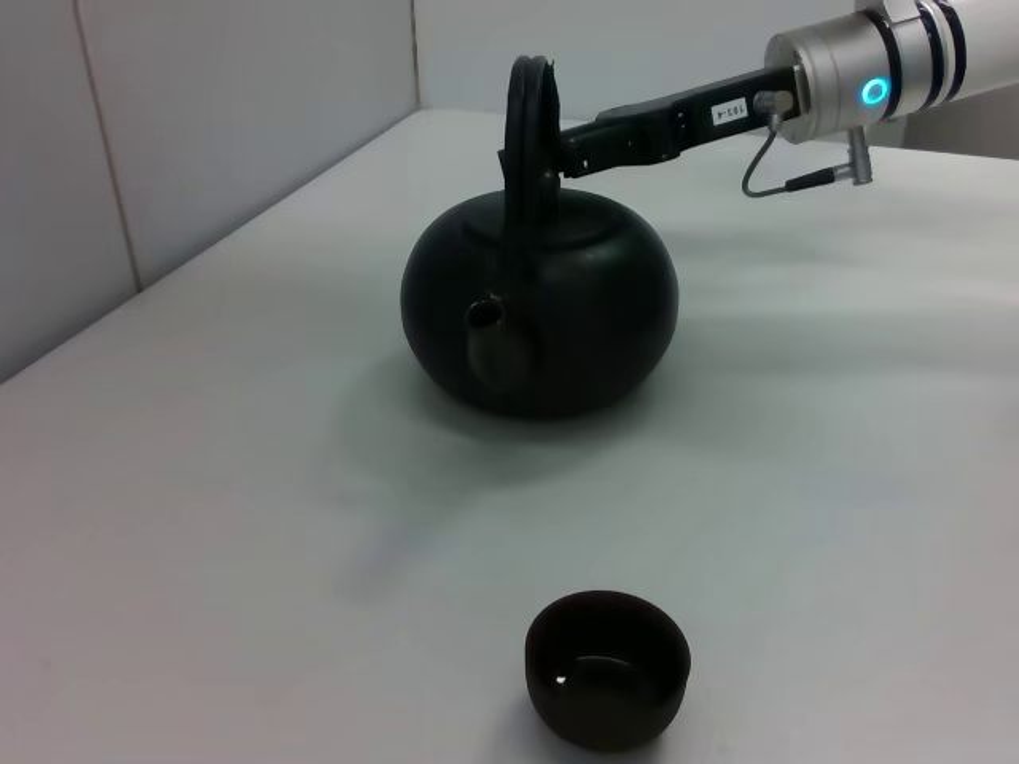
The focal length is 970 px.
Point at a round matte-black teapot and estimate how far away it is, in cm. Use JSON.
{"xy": [538, 295], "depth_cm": 42.0}
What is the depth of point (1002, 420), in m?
0.460
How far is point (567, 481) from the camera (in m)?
0.427
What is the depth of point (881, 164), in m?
0.760
